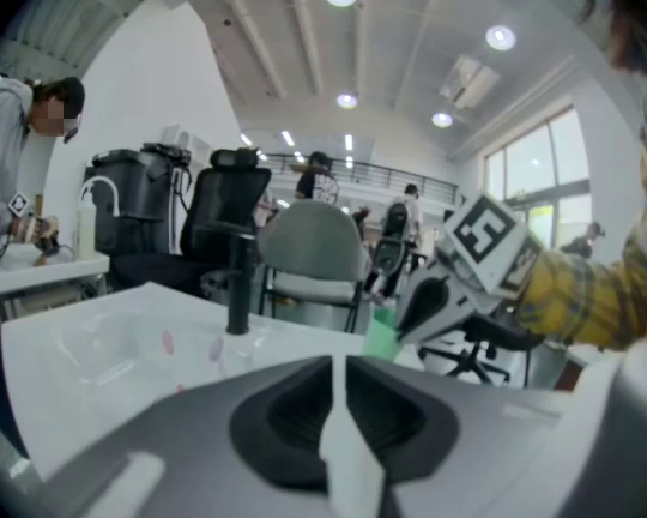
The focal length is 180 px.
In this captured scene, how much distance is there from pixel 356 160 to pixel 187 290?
19.435 ft

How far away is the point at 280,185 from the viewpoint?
546.0cm

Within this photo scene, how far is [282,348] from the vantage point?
292 mm

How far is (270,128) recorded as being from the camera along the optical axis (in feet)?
16.842

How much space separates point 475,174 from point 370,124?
12.262ft

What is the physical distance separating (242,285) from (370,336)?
8.91 inches

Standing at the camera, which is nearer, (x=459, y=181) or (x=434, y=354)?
(x=434, y=354)

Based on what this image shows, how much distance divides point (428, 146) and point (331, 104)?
3.494 meters

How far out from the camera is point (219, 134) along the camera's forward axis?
2850 mm

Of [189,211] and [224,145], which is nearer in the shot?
[189,211]

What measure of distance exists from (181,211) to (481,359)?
2.217 m

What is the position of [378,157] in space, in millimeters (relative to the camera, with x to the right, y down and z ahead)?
(1693, -3269, 5214)

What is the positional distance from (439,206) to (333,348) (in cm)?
643.5

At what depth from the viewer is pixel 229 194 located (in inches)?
37.98

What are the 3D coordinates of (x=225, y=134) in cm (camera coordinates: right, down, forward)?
(-199.3, -249.0, 305.3)

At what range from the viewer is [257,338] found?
0.306 meters

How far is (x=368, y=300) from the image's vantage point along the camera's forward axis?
223.9 centimetres

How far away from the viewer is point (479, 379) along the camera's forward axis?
25.47 inches

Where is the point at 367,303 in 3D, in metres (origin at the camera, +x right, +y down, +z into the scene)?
(0.540, 0.561, 2.156)

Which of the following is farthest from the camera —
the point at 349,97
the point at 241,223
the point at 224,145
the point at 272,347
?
the point at 349,97

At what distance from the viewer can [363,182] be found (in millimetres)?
5377

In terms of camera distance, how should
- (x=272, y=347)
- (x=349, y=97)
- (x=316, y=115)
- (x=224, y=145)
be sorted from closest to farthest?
(x=272, y=347) < (x=224, y=145) < (x=349, y=97) < (x=316, y=115)

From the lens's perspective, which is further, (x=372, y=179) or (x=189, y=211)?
(x=372, y=179)
